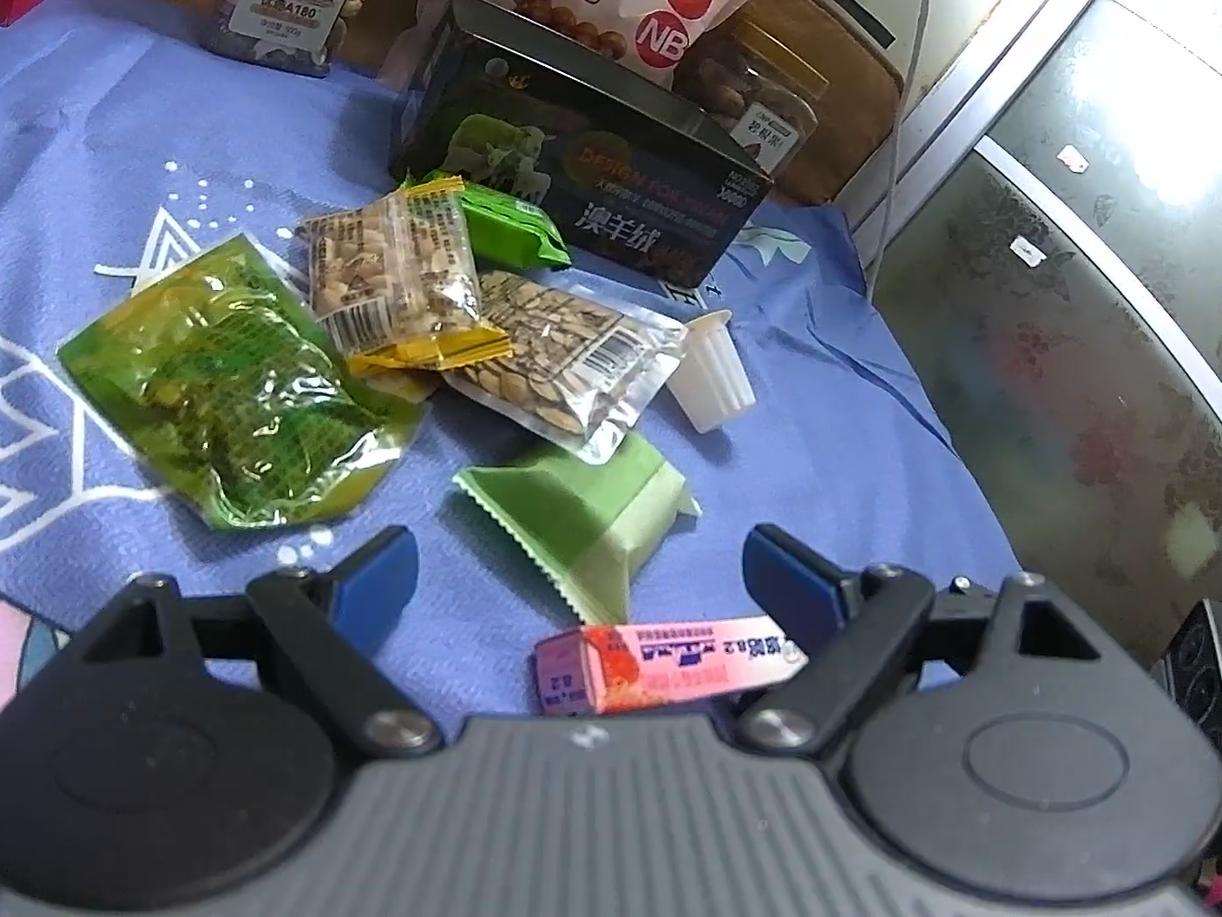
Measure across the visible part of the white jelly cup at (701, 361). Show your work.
True size ≈ 4.9 cm
Opposite edges: (689, 321), (721, 427)
Size in pixels = √((721 - 689)² + (427 - 321)²) = 111 px
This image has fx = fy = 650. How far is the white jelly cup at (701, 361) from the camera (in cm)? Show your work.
Distance = focal length · true size / size in pixels = 650 · 4.9 / 111 = 28.7 cm
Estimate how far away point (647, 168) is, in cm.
33.7
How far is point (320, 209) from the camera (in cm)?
24.8
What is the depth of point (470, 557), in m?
0.177
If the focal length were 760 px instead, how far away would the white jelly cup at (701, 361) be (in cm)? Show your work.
Distance = focal length · true size / size in pixels = 760 · 4.9 / 111 = 33.5 cm
